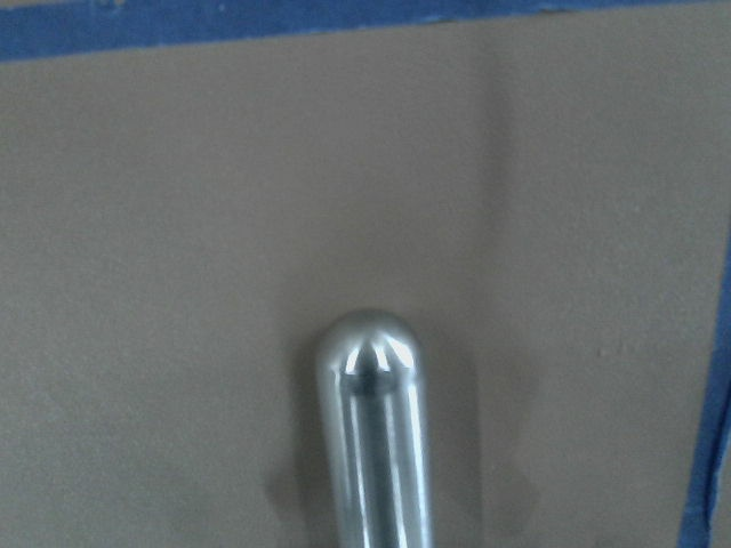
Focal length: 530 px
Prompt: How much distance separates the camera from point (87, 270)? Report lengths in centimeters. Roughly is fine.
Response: 12

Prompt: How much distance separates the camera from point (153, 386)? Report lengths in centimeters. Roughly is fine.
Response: 14

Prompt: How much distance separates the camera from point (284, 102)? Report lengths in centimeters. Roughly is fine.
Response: 11

